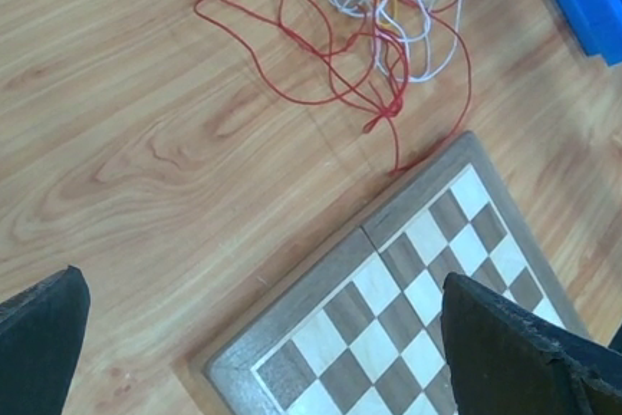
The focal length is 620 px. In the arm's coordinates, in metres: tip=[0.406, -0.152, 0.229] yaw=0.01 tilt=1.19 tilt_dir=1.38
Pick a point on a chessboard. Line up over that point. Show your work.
Chessboard: pixel (329, 372)
Where the gripper would land: (80, 329)
Offset right in the picture ≈ 0.149 m
Offset up in the picture ≈ -0.021 m
Picture right, in the arm's axes = (cos(yaw), sin(yaw)) = (cos(0.01), sin(0.01)) = (1.000, 0.010)
Picture up, in the arm's axes = (-sin(yaw), cos(yaw)) = (-0.010, 1.000)
Move = offset right * picture right + offset up * picture up = 0.149 * (1.000, 0.010) + (-0.021) * (-0.010, 1.000) = (0.149, -0.020) m
Goal = tip + move = (0.406, -0.152) + (0.149, -0.020) = (0.555, -0.172) m
Distance to move = sqrt(0.149^2 + (-0.020)^2) = 0.150 m
Lined up before the move (within 0.02 m)? 0.150 >= 0.02, so no
